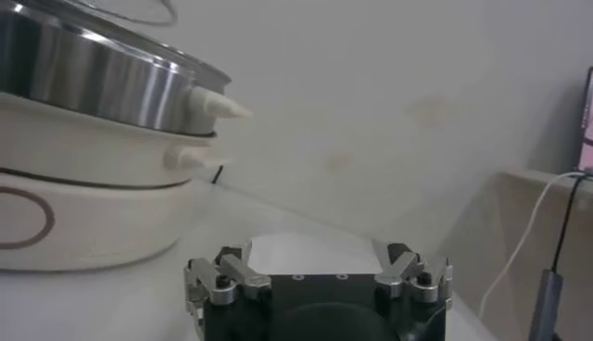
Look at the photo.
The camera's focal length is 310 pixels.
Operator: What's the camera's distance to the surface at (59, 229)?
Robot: 25.5 centimetres.
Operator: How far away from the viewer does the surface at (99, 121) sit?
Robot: 24.0 centimetres.
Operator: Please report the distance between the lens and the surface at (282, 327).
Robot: 12.8 centimetres.
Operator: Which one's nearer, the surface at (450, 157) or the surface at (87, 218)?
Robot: The surface at (87, 218).
